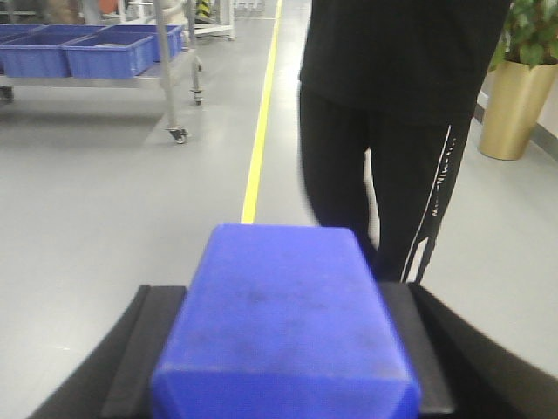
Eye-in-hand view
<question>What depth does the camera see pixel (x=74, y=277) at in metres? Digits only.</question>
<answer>1.59</answer>
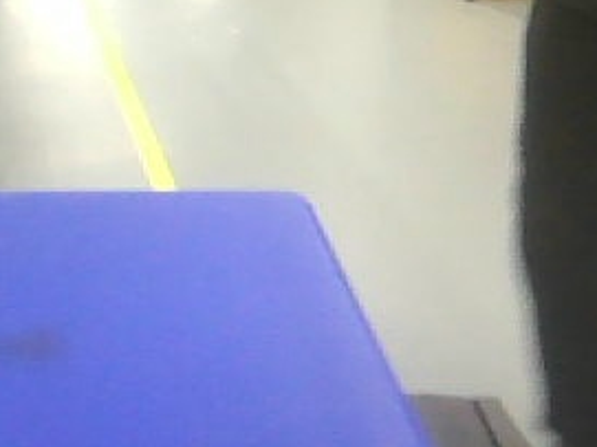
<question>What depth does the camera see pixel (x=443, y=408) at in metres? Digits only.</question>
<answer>0.10</answer>
